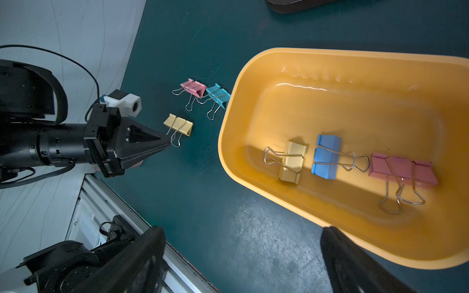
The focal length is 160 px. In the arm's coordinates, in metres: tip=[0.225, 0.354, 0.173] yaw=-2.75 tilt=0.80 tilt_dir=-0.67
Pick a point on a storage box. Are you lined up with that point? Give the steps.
Storage box: pixel (330, 114)
Going straight down, the gripper lands at: (289, 204)
Gap right in the picture ~ 0.063 m
Gap up in the picture ~ 0.116 m
Picture right, in the arm's axes = (cos(yaw), sin(yaw)) = (cos(-2.75), sin(-2.75)) = (-0.924, -0.382)
Picture up, in the arm's axes = (-sin(yaw), cos(yaw)) = (0.382, -0.924)
Move = gap right * picture right + gap up * picture up = 0.063 * (-0.924, -0.382) + 0.116 * (0.382, -0.924) = (-0.014, -0.131) m
New position = tip + move = (0.225, 0.354) + (-0.014, -0.131) = (0.211, 0.223) m
Length of the move = sqrt((-0.014)**2 + (-0.131)**2) = 0.132 m
Lined up (within 0.02 m)? 0.132 >= 0.02, so no
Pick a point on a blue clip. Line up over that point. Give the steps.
Blue clip: pixel (326, 156)
Going straight down, the gripper lands at: (289, 204)
Gap right in the picture ~ 0.053 m
Gap up in the picture ~ 0.059 m
Picture right, in the arm's axes = (cos(yaw), sin(yaw)) = (cos(-2.75), sin(-2.75)) = (-0.924, -0.382)
Picture up, in the arm's axes = (-sin(yaw), cos(yaw)) = (0.382, -0.924)
Move = gap right * picture right + gap up * picture up = 0.053 * (-0.924, -0.382) + 0.059 * (0.382, -0.924) = (-0.026, -0.075) m
New position = tip + move = (0.225, 0.354) + (-0.026, -0.075) = (0.199, 0.279) m
Length of the move = sqrt((-0.026)**2 + (-0.075)**2) = 0.079 m
Lined up to begin with (within 0.02 m)? 0.079 >= 0.02, so no
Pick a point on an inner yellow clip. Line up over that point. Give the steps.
Inner yellow clip: pixel (292, 162)
Going straight down, the gripper lands at: (289, 204)
Gap right in the picture ~ 0.009 m
Gap up in the picture ~ 0.054 m
Picture right, in the arm's axes = (cos(yaw), sin(yaw)) = (cos(-2.75), sin(-2.75)) = (-0.924, -0.382)
Picture up, in the arm's axes = (-sin(yaw), cos(yaw)) = (0.382, -0.924)
Move = gap right * picture right + gap up * picture up = 0.009 * (-0.924, -0.382) + 0.054 * (0.382, -0.924) = (0.012, -0.053) m
New position = tip + move = (0.225, 0.354) + (0.012, -0.053) = (0.237, 0.301) m
Length of the move = sqrt(0.012**2 + (-0.053)**2) = 0.054 m
Lined up to begin with (within 0.02 m)? 0.054 >= 0.02, so no
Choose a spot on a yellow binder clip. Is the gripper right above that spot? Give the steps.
Yellow binder clip: pixel (178, 123)
Going straight down, the gripper lands at: (289, 204)
Gap right in the picture ~ -0.207 m
Gap up in the picture ~ 0.135 m
Picture right, in the arm's axes = (cos(yaw), sin(yaw)) = (cos(-2.75), sin(-2.75)) = (-0.924, -0.382)
Picture up, in the arm's axes = (-sin(yaw), cos(yaw)) = (0.382, -0.924)
Move = gap right * picture right + gap up * picture up = -0.207 * (-0.924, -0.382) + 0.135 * (0.382, -0.924) = (0.243, -0.046) m
New position = tip + move = (0.225, 0.354) + (0.243, -0.046) = (0.468, 0.308) m
Length of the move = sqrt(0.243**2 + (-0.046)**2) = 0.247 m
Lined up (within 0.02 m)? 0.247 >= 0.02, so no
